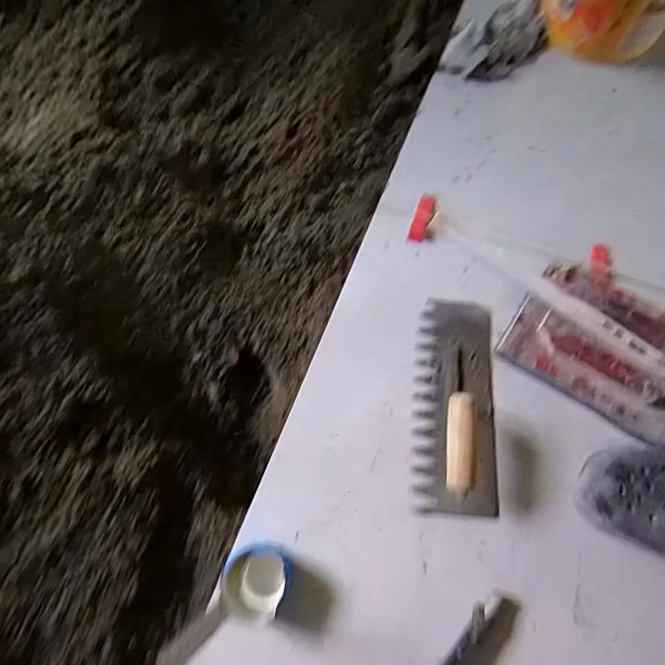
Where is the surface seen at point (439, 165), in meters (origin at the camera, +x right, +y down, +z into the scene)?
(0.173, -0.269, 0.692)

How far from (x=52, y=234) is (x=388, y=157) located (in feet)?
1.707

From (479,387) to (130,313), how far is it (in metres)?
0.501

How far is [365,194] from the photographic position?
0.690 metres

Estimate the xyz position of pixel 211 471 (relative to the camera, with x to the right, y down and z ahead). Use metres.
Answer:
(-0.163, 0.187, 0.580)

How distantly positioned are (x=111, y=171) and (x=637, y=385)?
0.746 meters

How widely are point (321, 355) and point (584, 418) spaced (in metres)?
0.350

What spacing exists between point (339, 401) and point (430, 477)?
150mm

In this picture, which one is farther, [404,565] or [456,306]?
[456,306]

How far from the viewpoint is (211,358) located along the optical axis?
0.630 meters

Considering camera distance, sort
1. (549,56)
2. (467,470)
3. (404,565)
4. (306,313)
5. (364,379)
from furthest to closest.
(549,56), (306,313), (364,379), (404,565), (467,470)

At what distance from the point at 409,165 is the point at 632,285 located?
0.370 m

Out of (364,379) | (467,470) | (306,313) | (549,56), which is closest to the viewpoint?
(467,470)

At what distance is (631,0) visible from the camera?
0.657m

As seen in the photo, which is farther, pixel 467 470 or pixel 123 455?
pixel 123 455

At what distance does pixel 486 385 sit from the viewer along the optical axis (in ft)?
1.887

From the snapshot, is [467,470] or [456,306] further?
[456,306]

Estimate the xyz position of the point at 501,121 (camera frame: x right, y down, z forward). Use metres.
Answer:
(0.285, -0.355, 0.724)

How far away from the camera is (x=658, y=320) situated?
0.540m

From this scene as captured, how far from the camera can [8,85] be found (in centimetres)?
88.1

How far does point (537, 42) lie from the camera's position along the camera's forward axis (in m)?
0.752

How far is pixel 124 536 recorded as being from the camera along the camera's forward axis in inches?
19.76

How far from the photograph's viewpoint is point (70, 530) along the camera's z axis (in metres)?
0.502
